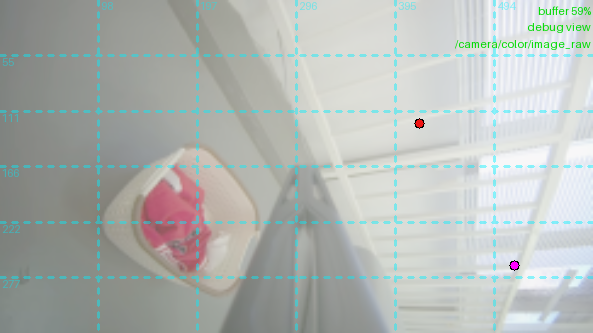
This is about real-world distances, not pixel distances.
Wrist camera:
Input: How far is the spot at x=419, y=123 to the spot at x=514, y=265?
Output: 38.9 inches
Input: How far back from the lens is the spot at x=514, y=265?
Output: 46.3 inches
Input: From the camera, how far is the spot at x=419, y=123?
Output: 40.9 inches
